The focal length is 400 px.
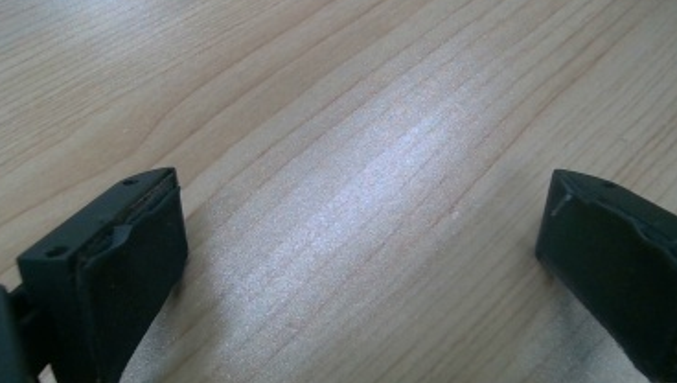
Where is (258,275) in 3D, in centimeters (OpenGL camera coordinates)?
(-2.0, -2.1, -10.0)

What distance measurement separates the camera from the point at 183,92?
12.1 cm

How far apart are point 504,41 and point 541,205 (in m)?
0.058

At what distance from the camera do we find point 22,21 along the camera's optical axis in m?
0.130

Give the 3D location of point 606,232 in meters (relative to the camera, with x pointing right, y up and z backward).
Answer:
(0.046, -0.007, -0.068)

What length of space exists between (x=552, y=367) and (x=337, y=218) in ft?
0.205

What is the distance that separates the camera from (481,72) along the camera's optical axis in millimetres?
127

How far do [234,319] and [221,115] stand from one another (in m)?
0.059

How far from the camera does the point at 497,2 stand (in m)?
0.139

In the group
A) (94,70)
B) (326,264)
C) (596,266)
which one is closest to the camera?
(596,266)

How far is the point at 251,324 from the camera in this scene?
0.095 meters

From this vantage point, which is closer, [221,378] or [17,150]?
[221,378]

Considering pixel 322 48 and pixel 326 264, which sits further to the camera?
pixel 322 48

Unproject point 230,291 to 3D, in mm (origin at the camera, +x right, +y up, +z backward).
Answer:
(-27, -25, -98)

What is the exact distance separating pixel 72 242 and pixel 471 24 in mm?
130

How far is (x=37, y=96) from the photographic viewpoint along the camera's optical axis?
0.119m

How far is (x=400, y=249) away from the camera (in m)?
0.103

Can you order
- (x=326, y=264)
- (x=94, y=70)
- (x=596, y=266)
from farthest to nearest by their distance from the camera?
1. (x=94, y=70)
2. (x=326, y=264)
3. (x=596, y=266)

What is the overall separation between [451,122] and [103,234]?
0.094m

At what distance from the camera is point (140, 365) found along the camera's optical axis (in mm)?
91

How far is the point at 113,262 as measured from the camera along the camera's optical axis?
0.064 m

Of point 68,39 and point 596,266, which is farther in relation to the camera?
point 68,39

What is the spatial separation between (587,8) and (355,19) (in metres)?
0.082
